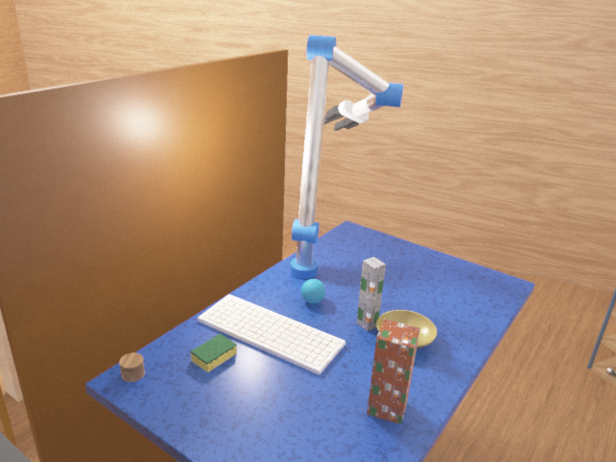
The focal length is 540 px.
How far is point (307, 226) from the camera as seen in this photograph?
1524 millimetres

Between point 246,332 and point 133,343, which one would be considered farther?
point 133,343

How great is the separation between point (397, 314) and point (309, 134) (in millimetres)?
532

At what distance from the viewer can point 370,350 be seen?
1305mm

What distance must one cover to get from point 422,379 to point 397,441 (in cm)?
19.7

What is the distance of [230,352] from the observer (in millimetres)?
1248

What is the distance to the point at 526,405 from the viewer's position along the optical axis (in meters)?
2.409

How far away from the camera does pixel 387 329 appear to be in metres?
1.057

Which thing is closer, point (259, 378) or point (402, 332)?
point (402, 332)

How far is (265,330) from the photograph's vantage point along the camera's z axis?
4.355ft

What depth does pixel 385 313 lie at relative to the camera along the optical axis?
1.387m

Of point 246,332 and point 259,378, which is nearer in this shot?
point 259,378

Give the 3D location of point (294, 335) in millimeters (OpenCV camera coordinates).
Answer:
(-34, 255, 1316)

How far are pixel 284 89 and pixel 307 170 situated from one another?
547 mm

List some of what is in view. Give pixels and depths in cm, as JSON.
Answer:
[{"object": "sponge", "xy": [214, 352], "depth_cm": 122.5}, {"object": "box", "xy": [392, 371], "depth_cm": 105.2}, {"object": "cylinder", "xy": [132, 367], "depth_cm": 115.4}]

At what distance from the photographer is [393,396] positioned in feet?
3.533

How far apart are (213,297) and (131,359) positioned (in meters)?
0.750

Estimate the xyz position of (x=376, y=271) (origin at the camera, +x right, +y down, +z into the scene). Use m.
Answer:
(0.165, 0.098, 1.297)
